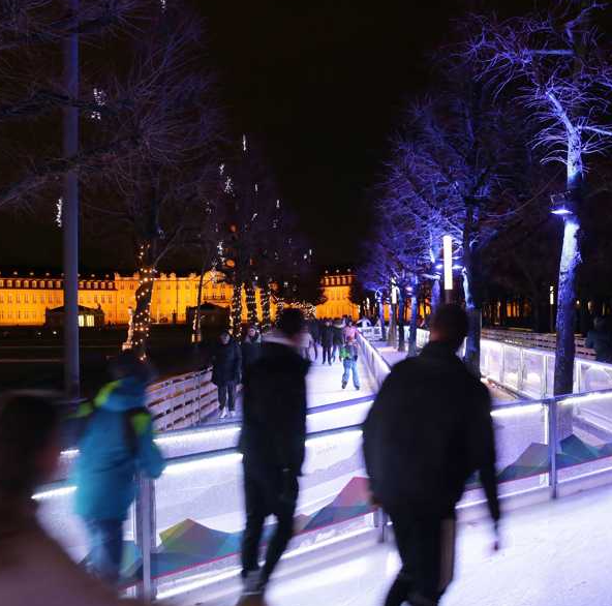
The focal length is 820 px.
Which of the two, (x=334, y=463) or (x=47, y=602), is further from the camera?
(x=334, y=463)

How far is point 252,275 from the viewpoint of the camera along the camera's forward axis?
4700 cm

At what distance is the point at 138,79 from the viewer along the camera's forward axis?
487 inches

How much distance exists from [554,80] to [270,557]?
10.3 meters

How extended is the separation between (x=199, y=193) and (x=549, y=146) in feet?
38.7

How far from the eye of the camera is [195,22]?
56.2 ft

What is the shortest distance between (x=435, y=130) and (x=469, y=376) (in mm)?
20339

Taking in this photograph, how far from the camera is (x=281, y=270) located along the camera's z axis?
58.8 meters

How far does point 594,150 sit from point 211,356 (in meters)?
7.98

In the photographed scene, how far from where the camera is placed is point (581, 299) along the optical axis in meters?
58.3

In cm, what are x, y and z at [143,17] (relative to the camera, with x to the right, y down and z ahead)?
(-216, -379, 1096)

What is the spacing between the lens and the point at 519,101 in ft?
65.7

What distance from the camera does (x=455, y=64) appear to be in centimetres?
2068

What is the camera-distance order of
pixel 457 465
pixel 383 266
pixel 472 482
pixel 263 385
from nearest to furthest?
pixel 457 465
pixel 263 385
pixel 472 482
pixel 383 266

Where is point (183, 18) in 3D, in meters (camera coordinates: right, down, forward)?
(-2.75, -6.39, 18.58)

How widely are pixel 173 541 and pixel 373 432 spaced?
195 centimetres

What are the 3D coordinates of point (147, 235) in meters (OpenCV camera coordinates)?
(-4.96, -2.11, 25.66)

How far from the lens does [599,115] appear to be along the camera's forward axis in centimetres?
1380

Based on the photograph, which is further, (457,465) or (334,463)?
(334,463)

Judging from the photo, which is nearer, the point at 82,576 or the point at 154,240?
the point at 82,576

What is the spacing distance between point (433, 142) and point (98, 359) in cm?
1807

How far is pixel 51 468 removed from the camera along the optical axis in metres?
2.25

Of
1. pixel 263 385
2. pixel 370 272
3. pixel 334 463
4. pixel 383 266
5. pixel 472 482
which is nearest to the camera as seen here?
pixel 263 385
